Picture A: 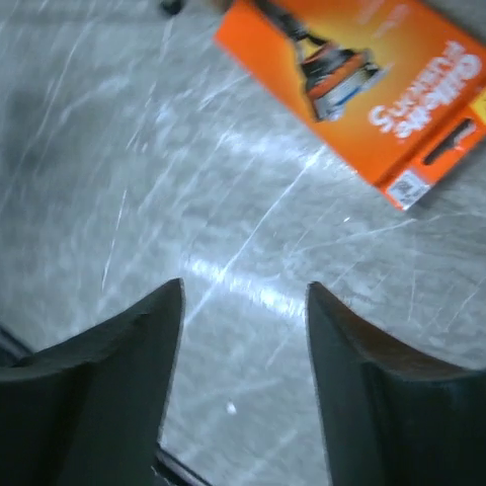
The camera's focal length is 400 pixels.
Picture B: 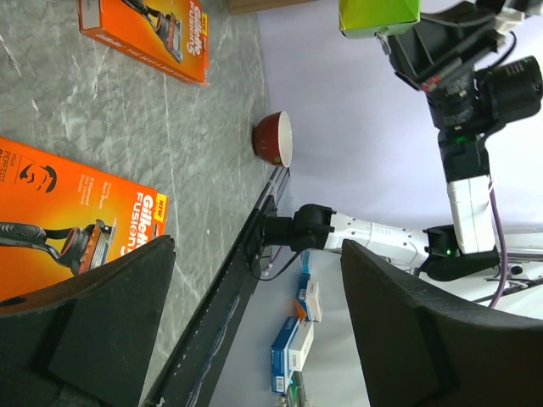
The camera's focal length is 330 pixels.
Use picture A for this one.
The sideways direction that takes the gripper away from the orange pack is left.
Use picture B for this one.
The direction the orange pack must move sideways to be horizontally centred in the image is right.
